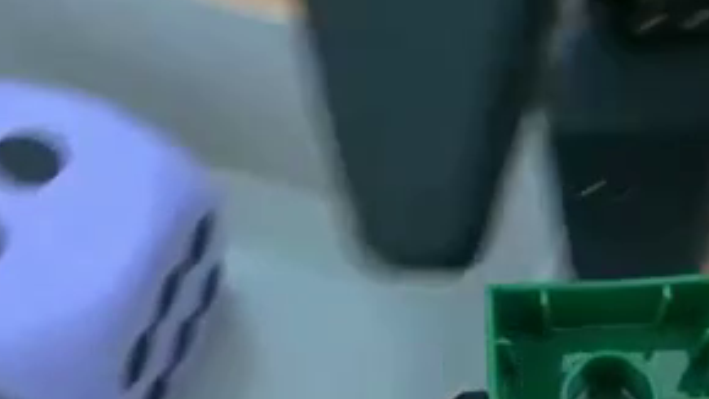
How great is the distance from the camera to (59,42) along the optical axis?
0.946 ft

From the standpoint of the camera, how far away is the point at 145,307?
0.215 meters

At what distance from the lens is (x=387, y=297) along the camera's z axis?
0.960 feet

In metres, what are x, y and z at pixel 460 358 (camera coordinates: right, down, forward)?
(0.038, 0.057, 0.279)

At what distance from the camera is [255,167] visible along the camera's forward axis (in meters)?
0.316

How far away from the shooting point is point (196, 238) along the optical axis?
0.237 metres

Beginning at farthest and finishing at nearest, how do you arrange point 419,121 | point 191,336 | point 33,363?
1. point 191,336
2. point 33,363
3. point 419,121

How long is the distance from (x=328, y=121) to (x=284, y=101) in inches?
8.31

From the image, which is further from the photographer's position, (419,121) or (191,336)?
(191,336)

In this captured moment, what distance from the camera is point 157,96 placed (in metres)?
0.301

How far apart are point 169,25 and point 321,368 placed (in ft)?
0.396

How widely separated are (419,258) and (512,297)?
0.114 ft

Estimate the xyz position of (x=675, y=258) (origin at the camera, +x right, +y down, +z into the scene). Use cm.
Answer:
(5.4, 1.0, 12.7)

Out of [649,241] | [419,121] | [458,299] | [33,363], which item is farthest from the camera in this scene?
[458,299]

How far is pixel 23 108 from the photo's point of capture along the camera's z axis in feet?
0.755

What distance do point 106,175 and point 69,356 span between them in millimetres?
47

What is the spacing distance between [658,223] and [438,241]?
0.075m

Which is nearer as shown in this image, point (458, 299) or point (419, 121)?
point (419, 121)

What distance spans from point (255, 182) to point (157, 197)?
0.327 feet

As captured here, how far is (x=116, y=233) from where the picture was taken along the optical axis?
0.695 ft

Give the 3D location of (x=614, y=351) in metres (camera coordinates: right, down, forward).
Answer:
(0.031, 0.018, 0.090)

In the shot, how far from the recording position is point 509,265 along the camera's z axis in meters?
0.285

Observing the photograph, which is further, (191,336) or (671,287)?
(191,336)
